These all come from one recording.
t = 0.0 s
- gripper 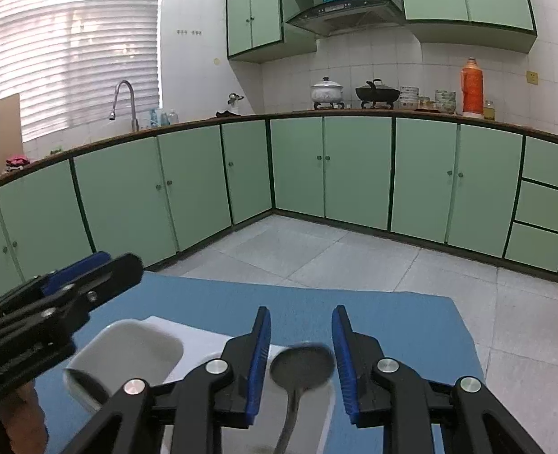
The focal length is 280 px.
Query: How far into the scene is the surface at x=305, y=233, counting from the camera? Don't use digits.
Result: Six feet.
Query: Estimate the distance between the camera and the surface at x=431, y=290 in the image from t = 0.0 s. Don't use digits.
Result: Four feet.
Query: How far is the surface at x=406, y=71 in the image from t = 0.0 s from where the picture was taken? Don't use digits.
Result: Five feet.
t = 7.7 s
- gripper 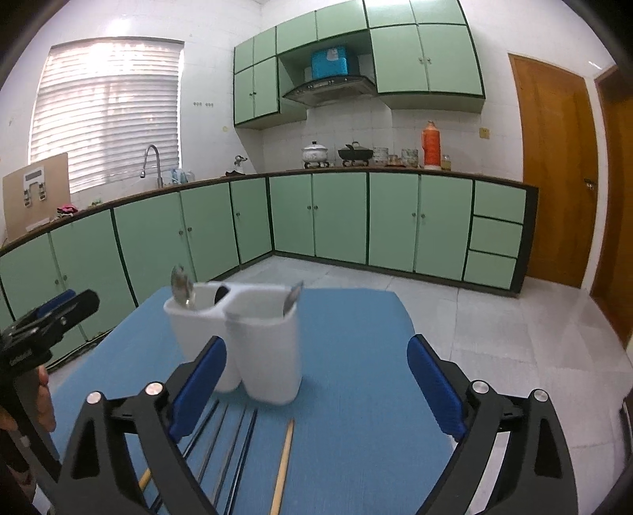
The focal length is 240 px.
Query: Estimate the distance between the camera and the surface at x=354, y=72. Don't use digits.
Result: Five feet.
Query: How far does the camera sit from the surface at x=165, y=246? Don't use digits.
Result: Four feet.
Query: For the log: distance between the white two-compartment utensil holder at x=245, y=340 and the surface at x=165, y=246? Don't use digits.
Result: Five feet.
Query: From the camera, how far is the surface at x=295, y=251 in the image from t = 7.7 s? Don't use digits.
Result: Seven feet.
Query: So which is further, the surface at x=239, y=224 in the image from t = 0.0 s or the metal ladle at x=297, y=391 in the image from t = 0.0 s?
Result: The surface at x=239, y=224 in the image from t = 0.0 s.
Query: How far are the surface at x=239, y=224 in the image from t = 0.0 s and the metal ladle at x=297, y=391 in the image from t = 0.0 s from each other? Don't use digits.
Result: Six feet.
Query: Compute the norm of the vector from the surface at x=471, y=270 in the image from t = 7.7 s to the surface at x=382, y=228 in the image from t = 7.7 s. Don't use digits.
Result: Two feet.
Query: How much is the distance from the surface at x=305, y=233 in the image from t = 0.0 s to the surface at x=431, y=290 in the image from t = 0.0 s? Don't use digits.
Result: Three feet.
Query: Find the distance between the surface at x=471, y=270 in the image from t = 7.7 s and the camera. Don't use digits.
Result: Five feet.
